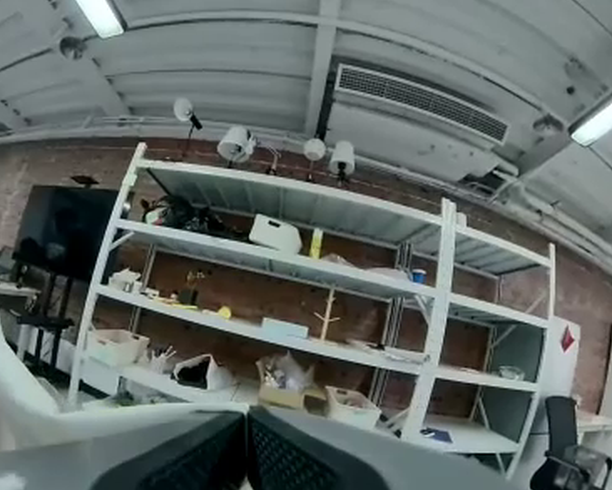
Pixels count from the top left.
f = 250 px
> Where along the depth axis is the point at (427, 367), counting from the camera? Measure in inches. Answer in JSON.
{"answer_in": 48.1}
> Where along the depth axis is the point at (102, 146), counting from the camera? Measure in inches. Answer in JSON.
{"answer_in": 80.2}
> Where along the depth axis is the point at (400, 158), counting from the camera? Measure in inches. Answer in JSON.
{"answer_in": 80.4}
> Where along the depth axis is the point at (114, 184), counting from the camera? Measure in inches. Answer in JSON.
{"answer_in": 76.2}
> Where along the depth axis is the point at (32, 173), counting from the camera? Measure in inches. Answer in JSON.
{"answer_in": 73.3}
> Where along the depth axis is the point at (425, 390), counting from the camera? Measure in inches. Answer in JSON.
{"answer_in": 46.8}
